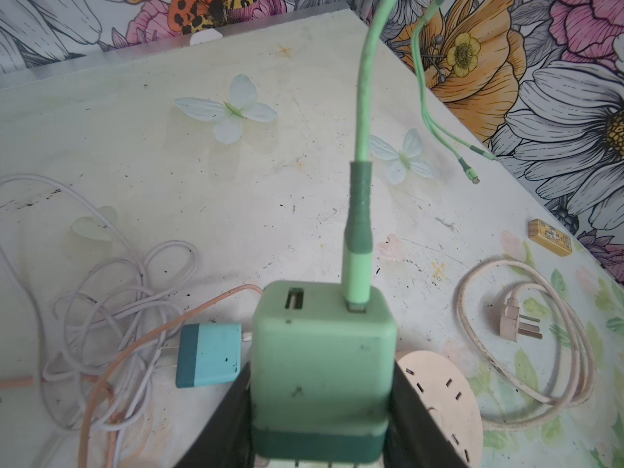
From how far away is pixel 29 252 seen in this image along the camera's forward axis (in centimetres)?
22.2

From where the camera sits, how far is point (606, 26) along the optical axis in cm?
32.9

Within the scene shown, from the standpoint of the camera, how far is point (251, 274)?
0.261 metres

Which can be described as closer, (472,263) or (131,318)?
(131,318)

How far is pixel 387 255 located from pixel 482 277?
135mm

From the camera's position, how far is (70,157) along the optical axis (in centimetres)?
25.9

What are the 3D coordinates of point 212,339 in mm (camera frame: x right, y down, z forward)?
(-77, 76, 209)

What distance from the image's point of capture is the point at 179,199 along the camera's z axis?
0.271 metres

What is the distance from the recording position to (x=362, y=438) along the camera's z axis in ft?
0.251

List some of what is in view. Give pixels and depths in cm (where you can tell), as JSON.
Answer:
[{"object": "green charger", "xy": [321, 357], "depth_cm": 7.1}, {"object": "green cable", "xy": [364, 101]}, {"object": "blue adapter", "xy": [207, 354], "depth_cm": 20.4}]

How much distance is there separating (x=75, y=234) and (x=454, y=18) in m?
0.616

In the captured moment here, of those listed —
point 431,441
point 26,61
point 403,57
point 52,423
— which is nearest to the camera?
point 431,441

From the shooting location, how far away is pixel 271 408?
0.075 metres

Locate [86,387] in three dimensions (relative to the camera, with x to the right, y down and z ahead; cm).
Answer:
(-16.3, 10.4, 19.9)

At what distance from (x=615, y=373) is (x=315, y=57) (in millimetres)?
581

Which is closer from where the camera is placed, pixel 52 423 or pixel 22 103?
pixel 52 423

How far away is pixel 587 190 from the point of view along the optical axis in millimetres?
429

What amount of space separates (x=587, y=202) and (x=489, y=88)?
251 mm
